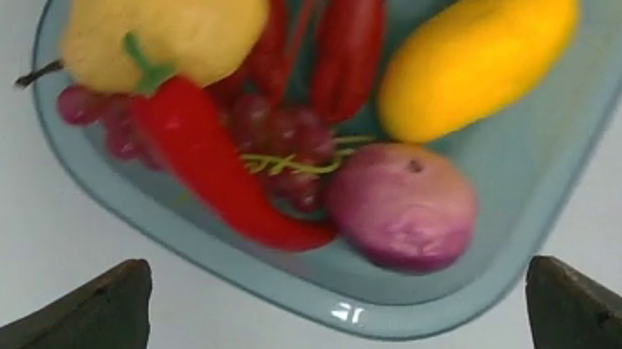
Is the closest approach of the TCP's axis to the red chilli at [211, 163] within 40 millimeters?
No
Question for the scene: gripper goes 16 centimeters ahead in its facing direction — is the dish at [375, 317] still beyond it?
No
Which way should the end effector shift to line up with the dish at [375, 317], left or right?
right
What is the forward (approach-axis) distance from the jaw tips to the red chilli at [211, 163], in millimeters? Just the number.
98
